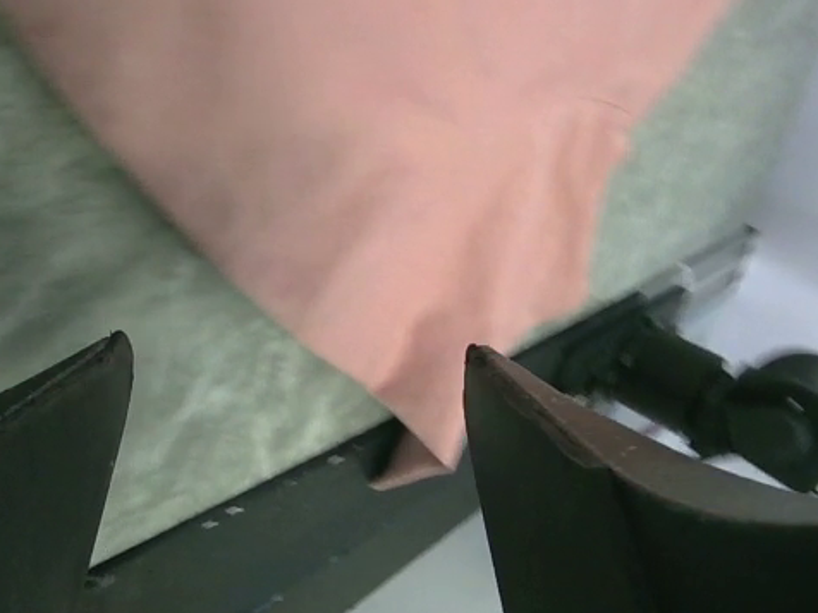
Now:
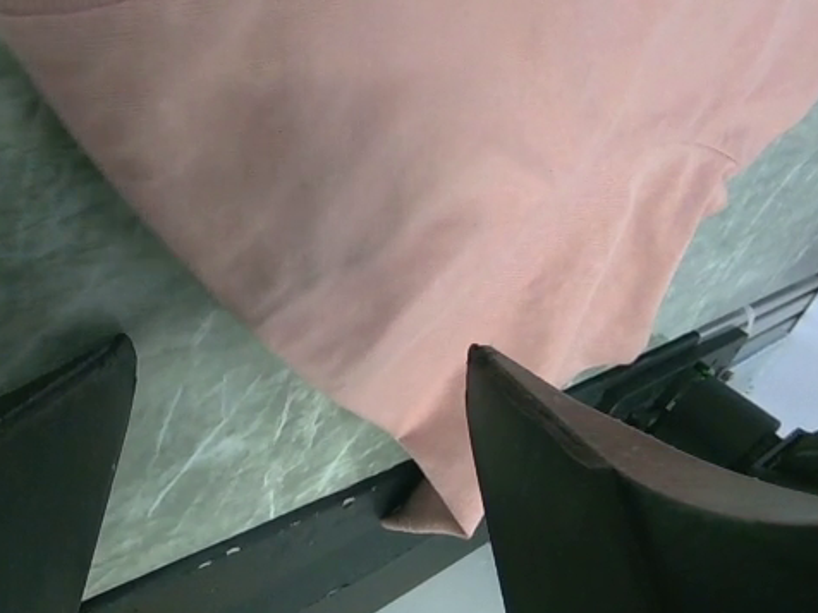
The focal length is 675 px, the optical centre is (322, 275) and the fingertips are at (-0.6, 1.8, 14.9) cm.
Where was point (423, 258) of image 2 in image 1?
[366, 209]
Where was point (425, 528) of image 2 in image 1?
[409, 475]
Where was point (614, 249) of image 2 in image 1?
[535, 198]
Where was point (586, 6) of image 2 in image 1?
out of view
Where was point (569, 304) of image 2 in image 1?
[506, 253]
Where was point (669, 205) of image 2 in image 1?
[578, 155]
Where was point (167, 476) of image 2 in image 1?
[164, 427]
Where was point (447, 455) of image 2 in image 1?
[417, 398]
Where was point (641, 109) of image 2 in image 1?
[533, 65]
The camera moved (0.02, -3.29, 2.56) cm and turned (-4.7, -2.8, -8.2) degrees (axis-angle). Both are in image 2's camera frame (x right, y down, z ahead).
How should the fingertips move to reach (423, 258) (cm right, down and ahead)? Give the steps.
Same point in image 1: (366, 209)
Lens distortion: small
Corrected for the turn = (366, 209) rotated by (4.7, 2.8, 8.2) degrees = (413, 162)
Parallax in y = 162 − 258 = -96 px
Pixels from centre = 162 − 275 = -113 px
Depth = (focal length × move down − pixels from centre × move ahead) / parallax = (675 × (-3.29) − (-113) × 2.56) / (-96) = (-2220.75 − (-289.28)) / (-96) = -1931.47 / (-96) = 20.1 cm
Right of the camera = (x − centre x) × depth / focal length = (423 − 322) × 20.1 / 675 = 3.0 cm
Down from the camera = (y − centre y) × depth / focal length = (258 − 275) × 20.1 / 675 = -0.5 cm
From the fingertips = (right, down, depth) − fingertips = (3.0, -0.5, 20.1) − (-0.6, 1.8, 14.9) = (3.6, -2.3, 5.2) cm
If I closed now, would that point be between the fingertips? no
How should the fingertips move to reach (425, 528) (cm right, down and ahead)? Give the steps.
Same point in image 1: (409, 475)
Lens distortion: small
Corrected for the turn = (409, 475) rotated by (4.7, 2.8, 8.2) degrees = (415, 430)
Parallax in y = 430 − 528 = -98 px
Pixels from centre = 430 − 275 = 155 px
Depth = (focal length × move down − pixels from centre × move ahead) / parallax = (675 × (-3.29) − 155 × 2.56) / (-98) = (-2220.75 − 396.8) / (-98) = -2617.55 / (-98) = 26.7 cm
Right of the camera = (x − centre x) × depth / focal length = (425 − 322) × 26.7 / 675 = 4.1 cm
Down from the camera = (y − centre y) × depth / focal length = (528 − 275) × 26.7 / 675 = 10.0 cm
From the fingertips = (right, down, depth) − fingertips = (4.1, 10.0, 26.7) − (-0.6, 1.8, 14.9) = (4.7, 8.2, 11.8) cm
If I closed now, would that point be between the fingertips? no
